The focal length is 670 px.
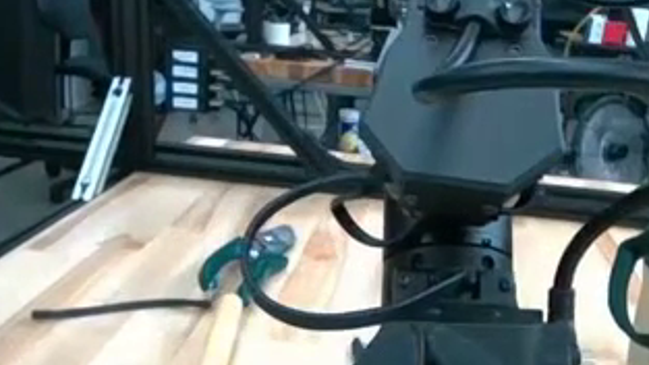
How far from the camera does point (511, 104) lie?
0.688ft

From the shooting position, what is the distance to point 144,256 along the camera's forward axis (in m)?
0.577

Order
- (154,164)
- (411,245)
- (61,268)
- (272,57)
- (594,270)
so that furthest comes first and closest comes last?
(272,57) > (154,164) > (594,270) > (61,268) > (411,245)

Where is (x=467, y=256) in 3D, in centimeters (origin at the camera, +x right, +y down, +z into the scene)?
(5.6, 2.9, 26.1)

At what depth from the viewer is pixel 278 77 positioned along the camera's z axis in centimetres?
177.8

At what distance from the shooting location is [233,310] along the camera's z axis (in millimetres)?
480

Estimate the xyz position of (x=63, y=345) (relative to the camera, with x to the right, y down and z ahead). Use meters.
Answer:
(-0.168, 0.105, 0.436)

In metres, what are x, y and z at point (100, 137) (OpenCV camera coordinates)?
(-0.235, -0.046, 0.735)

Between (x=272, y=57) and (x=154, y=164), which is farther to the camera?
(x=272, y=57)

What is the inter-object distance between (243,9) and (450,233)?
1833mm

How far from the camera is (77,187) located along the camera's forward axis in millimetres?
706

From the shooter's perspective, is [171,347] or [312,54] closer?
[171,347]

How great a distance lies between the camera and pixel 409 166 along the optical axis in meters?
0.208

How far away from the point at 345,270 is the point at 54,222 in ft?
0.893

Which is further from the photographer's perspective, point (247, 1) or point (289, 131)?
point (247, 1)

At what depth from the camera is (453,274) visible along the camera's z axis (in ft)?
0.845

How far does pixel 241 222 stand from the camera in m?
0.661

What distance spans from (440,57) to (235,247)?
36.4 centimetres

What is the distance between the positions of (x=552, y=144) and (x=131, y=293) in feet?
1.262

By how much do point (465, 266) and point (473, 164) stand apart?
0.215ft

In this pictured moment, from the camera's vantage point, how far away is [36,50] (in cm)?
346.9

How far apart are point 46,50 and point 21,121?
293.4cm

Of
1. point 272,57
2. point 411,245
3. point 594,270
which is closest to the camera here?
point 411,245
